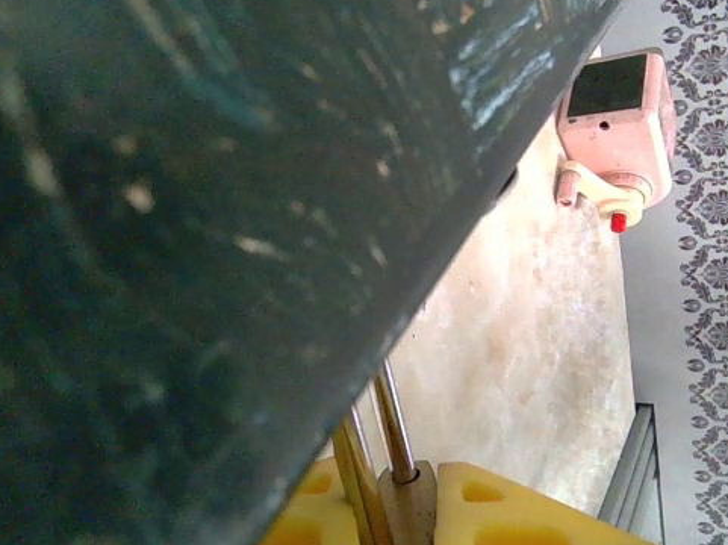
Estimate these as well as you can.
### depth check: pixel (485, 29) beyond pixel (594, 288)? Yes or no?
no

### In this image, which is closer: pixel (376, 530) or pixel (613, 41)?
pixel (376, 530)

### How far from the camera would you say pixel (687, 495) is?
57.7 cm

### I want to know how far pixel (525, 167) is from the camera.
29.9 cm

